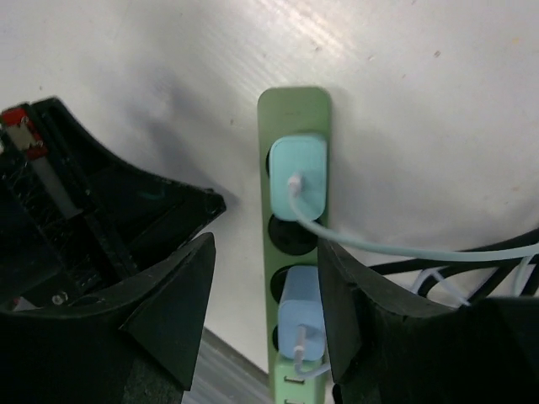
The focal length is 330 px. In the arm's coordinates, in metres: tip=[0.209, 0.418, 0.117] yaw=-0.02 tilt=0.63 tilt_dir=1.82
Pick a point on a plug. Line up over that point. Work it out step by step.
Plug: pixel (298, 156)
Where the gripper would land: (277, 222)
Offset right in the image ≈ 0.011 m
Offset up in the image ≈ 0.035 m
Image right, in the arm's axes = (cos(yaw), sin(yaw)) = (cos(-0.02), sin(-0.02)) = (1.000, -0.020)
Image up, in the arm's axes = (-sin(yaw), cos(yaw)) = (0.020, 1.000)
Move = offset right × image right + offset up × image up = 0.011 × (1.000, -0.020) + 0.035 × (0.020, 1.000) = (0.012, 0.035) m
New position = tip + move = (0.209, 0.418) + (0.012, 0.035) = (0.221, 0.453) m
Length of the move = √(0.012² + 0.035²) = 0.037 m
Lined up before the move (within 0.02 m)? 0.037 ≥ 0.02, so no
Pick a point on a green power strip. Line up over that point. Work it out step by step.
Green power strip: pixel (300, 109)
Where the gripper would land: (277, 222)
Offset right in the image ≈ 0.005 m
Offset up in the image ≈ 0.057 m
Image right, in the arm's axes = (cos(yaw), sin(yaw)) = (cos(-0.02), sin(-0.02)) = (1.000, -0.020)
Image up, in the arm's axes = (-sin(yaw), cos(yaw)) = (0.020, 1.000)
Move = offset right × image right + offset up × image up = 0.005 × (1.000, -0.020) + 0.057 × (0.020, 1.000) = (0.006, 0.057) m
New position = tip + move = (0.209, 0.418) + (0.006, 0.057) = (0.215, 0.475) m
Length of the move = √(0.006² + 0.057²) = 0.057 m
Lined up before the move (within 0.02 m)? 0.057 ≥ 0.02, so no
